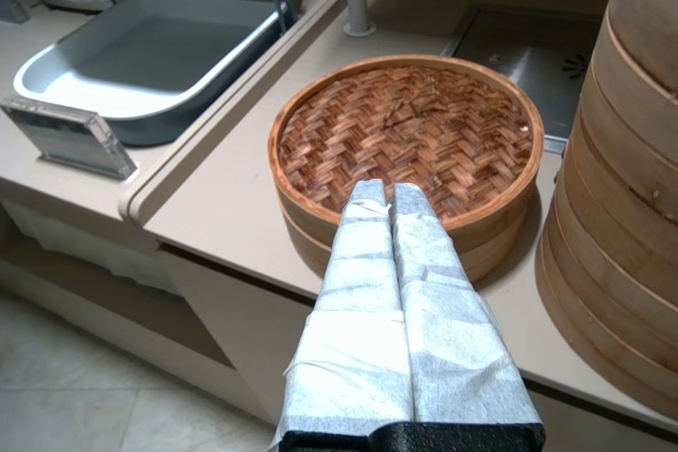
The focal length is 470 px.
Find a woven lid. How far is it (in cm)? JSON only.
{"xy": [398, 121], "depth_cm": 47.9}
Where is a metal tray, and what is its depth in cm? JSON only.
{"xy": [141, 68], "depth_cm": 83.0}
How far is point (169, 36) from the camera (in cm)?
88.9
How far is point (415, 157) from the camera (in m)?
0.445
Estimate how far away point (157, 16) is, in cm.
95.0
